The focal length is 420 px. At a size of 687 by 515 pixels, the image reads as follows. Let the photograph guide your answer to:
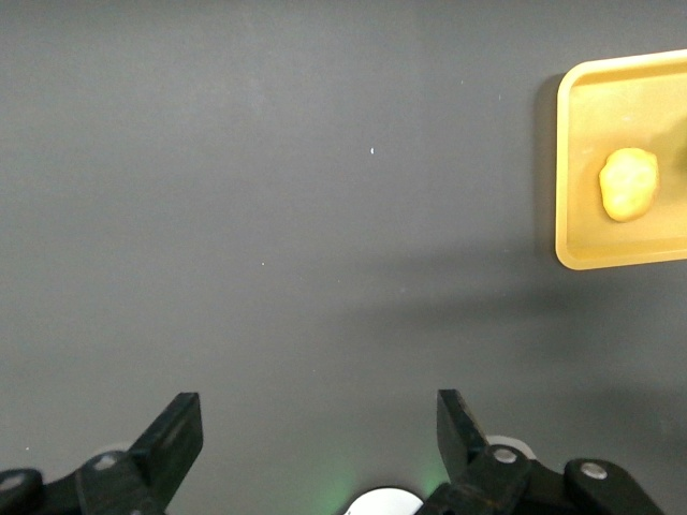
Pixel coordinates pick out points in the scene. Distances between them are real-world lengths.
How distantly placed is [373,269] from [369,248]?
3.2 centimetres

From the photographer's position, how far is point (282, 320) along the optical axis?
0.625 meters

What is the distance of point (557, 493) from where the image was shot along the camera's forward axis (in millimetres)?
99

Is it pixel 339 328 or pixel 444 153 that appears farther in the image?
pixel 339 328

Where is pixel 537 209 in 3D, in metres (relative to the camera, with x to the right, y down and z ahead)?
(0.265, -0.073, 0.576)

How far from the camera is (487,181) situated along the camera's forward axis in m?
0.567

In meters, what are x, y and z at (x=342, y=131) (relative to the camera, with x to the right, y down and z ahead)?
(-0.005, -0.174, 0.552)

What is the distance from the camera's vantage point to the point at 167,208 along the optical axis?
58.1 cm

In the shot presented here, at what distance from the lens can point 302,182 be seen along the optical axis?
57.0cm

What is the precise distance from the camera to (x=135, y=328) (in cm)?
63.0

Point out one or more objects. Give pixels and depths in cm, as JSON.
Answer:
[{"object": "tray", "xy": [574, 161], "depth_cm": 55.5}]

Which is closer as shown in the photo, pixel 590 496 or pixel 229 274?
pixel 590 496

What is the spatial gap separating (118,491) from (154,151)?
553mm

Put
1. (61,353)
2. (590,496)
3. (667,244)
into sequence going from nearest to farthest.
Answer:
1. (590,496)
2. (667,244)
3. (61,353)

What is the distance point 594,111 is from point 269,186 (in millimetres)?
439

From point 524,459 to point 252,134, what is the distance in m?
0.528

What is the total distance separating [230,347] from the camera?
25.09 inches

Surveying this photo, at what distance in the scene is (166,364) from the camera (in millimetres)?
646
